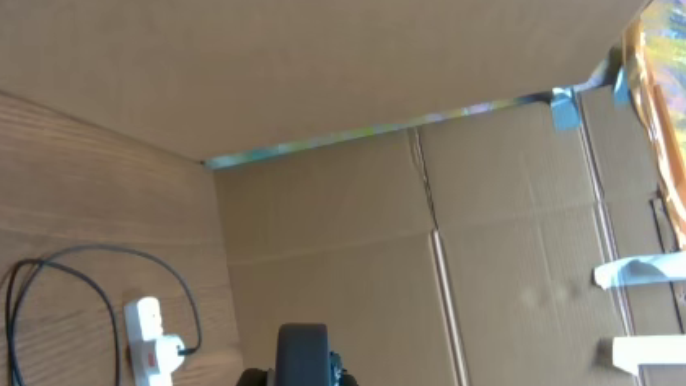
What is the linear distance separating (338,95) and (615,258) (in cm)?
61.3

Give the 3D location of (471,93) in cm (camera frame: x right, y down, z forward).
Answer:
(20.5, -15.9, 87.5)

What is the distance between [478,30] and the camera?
0.636 m

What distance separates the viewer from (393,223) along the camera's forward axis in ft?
3.487

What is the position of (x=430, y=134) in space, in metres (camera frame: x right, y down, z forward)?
(0.172, -0.115, 1.069)

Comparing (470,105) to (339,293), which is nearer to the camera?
(470,105)

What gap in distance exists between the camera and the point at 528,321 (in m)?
1.005

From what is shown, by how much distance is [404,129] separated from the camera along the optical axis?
1075mm

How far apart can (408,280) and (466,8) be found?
0.595 meters

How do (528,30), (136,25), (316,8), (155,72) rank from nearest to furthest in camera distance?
(136,25)
(316,8)
(155,72)
(528,30)

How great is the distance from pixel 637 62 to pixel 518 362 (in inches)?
23.62

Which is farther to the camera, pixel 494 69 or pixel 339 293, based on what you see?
pixel 339 293

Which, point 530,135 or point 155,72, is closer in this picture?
point 155,72

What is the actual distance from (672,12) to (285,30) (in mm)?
839

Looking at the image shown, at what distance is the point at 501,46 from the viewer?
2.289 ft

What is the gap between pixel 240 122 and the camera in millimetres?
806

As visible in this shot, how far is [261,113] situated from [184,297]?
0.356 meters

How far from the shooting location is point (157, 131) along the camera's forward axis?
79.0cm

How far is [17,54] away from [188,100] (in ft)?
0.706

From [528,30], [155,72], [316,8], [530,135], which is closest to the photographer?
[316,8]

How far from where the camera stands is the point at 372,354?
1.042 meters

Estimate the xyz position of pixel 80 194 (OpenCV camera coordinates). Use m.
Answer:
(-0.346, 0.002, 0.675)

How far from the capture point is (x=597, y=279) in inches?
39.23
